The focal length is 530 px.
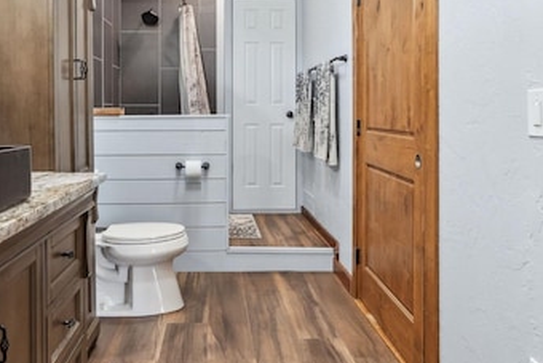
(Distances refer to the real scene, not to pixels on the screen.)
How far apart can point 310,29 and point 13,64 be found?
2.93 metres

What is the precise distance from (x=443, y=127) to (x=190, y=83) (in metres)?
2.89

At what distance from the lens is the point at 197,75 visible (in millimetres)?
4414

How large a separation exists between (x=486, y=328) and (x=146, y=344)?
1475 millimetres

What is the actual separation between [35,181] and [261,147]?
330 cm

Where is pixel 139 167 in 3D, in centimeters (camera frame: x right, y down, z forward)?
(-86, -10, 337)

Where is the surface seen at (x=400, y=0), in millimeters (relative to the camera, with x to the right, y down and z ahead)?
(546, -776, 2249)

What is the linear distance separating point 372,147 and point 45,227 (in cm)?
179

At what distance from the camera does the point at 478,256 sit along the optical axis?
1.68 metres

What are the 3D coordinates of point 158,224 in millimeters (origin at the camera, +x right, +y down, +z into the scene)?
(-642, 238, 2985)

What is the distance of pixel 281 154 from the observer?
4.78m

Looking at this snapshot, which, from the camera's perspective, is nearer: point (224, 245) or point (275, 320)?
point (275, 320)

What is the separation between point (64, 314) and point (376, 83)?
1.79 m

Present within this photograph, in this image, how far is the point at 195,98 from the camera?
4391 mm

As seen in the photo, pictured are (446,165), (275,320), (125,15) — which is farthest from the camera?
(125,15)

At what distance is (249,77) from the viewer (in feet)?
15.4

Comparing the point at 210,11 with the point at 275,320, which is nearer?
the point at 275,320

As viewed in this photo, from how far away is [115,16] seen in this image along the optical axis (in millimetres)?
4662

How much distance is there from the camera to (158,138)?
3.35m

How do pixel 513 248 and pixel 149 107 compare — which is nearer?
pixel 513 248

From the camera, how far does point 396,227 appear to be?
2383 mm

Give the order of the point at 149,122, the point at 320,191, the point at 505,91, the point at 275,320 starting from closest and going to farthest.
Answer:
the point at 505,91
the point at 275,320
the point at 149,122
the point at 320,191

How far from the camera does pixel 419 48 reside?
2049 millimetres
